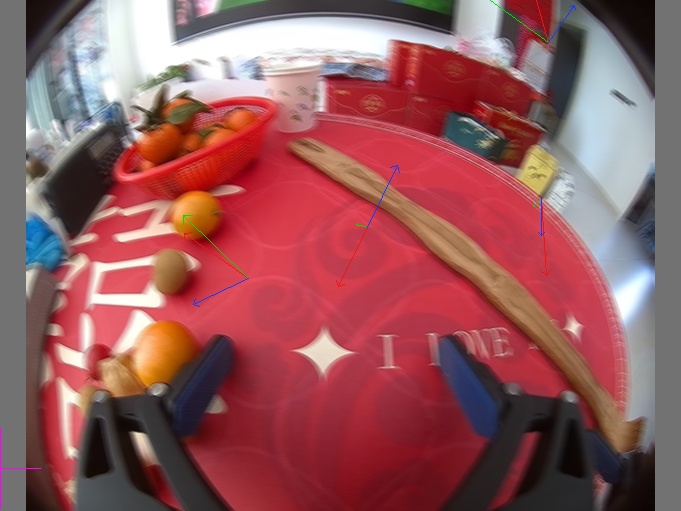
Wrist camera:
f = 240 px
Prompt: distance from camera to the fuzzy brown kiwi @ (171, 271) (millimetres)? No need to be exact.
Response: 115 millimetres, roughly.

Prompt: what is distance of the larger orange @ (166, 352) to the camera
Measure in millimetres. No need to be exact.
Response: Roughly 81 millimetres from the viewpoint.

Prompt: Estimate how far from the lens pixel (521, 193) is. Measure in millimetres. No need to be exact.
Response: About 205 millimetres from the camera.

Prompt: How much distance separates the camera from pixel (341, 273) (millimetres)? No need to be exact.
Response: It's 140 millimetres away.

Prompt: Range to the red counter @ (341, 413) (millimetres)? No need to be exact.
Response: Around 96 millimetres.

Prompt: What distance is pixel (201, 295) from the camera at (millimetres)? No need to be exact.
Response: Maybe 129 millimetres.

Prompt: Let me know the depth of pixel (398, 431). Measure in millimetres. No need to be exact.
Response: Approximately 90 millimetres.

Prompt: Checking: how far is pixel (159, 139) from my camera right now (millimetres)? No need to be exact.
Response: Around 141 millimetres.

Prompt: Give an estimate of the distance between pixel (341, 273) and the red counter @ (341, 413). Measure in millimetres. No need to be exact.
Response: I'd say 76 millimetres.

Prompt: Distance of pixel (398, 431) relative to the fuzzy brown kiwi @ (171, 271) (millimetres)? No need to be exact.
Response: Somewhere around 145 millimetres.

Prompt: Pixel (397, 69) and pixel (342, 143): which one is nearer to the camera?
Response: Pretty sure it's pixel (342, 143).

